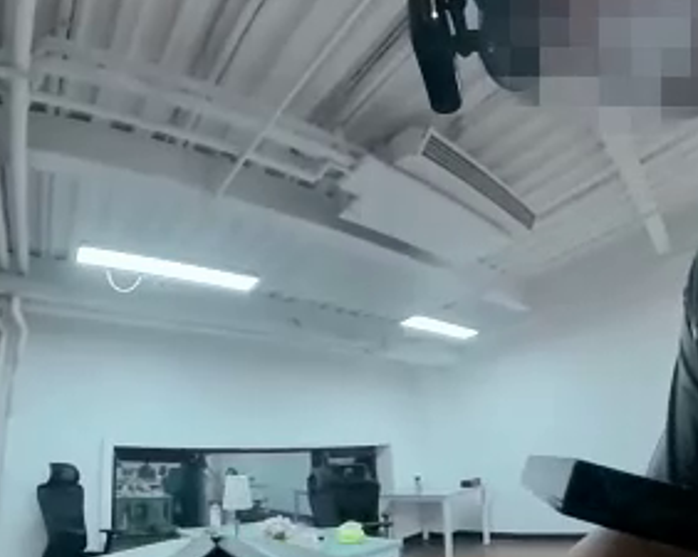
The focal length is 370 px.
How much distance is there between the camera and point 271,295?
367.2cm

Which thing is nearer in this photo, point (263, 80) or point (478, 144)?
point (263, 80)

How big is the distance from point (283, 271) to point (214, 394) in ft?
4.574

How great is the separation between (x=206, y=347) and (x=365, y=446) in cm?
235.5

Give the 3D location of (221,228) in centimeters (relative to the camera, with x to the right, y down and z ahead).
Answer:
(-90.9, -38.5, 264.3)

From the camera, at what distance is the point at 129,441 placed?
2.597m

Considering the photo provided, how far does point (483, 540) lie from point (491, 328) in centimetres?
261.6

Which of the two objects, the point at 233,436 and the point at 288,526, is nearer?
the point at 288,526

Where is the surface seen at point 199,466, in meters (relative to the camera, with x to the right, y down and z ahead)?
(-1.347, 1.799, 3.051)

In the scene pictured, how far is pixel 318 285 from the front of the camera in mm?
3678

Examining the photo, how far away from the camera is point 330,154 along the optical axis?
2012 mm

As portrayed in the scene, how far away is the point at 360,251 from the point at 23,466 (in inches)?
124.46

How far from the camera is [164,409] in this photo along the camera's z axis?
2.936 m

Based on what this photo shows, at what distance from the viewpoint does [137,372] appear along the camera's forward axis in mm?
2892

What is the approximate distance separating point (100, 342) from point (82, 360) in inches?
9.07

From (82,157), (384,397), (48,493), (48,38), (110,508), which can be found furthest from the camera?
(384,397)

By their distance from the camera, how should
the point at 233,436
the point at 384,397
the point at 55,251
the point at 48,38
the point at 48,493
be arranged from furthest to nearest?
the point at 384,397, the point at 233,436, the point at 55,251, the point at 48,493, the point at 48,38

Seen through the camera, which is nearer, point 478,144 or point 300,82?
point 300,82

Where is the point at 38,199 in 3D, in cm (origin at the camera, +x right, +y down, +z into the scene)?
(-204.8, -64.2, 197.5)

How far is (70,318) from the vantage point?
2.651 metres

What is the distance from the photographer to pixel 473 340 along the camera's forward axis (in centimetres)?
511.7

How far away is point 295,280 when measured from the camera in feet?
11.557

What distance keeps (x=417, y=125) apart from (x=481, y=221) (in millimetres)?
907
